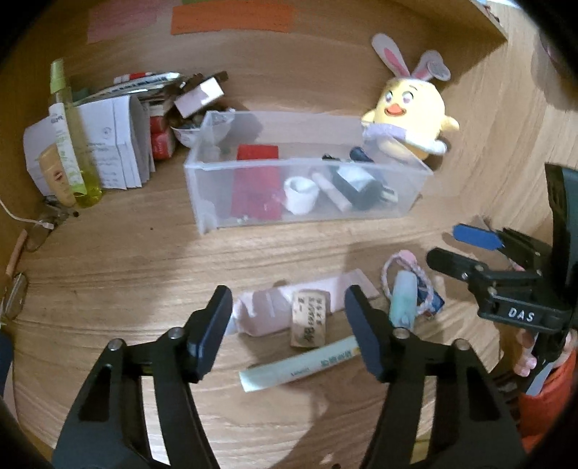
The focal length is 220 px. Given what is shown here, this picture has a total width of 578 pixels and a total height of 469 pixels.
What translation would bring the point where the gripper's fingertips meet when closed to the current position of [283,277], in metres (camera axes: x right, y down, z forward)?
(-0.004, 0.003, 0.058)

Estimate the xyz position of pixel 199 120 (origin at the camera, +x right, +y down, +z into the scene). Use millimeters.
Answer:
(-133, -168, 281)

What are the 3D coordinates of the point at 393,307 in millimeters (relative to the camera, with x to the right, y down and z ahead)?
(85, 60, 160)

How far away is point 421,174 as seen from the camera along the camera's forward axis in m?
0.211

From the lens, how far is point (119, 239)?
0.633ft

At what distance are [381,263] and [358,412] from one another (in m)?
0.143

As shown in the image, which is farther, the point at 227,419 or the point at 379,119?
the point at 379,119

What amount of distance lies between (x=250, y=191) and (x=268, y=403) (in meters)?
0.169

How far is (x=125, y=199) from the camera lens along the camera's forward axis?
0.781ft

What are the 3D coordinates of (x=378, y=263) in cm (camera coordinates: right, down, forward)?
(9.0, 3.0, 20.9)

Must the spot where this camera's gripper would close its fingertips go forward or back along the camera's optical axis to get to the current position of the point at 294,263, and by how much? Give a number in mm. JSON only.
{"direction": "forward", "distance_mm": 70}

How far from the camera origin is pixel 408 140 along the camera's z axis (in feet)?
1.021

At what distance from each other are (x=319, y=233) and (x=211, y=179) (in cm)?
12.1

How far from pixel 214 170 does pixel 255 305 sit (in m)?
0.107

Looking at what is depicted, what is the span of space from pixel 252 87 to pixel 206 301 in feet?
1.210

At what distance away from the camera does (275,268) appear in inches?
7.64

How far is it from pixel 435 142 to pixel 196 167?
1.244 feet

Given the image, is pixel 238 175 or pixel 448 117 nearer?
pixel 238 175

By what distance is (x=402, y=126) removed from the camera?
1.059 ft

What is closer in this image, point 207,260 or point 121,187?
point 207,260

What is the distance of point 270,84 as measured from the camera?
0.347 metres

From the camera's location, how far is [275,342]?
0.147m

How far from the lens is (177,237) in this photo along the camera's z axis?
0.206m

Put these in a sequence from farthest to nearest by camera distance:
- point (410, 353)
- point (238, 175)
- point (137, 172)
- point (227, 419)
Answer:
point (137, 172)
point (238, 175)
point (227, 419)
point (410, 353)

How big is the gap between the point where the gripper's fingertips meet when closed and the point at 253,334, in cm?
4.7

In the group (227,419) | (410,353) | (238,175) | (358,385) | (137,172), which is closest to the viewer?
(410,353)

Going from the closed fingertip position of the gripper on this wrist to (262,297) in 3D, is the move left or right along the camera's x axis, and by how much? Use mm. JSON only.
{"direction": "left", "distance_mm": 19}
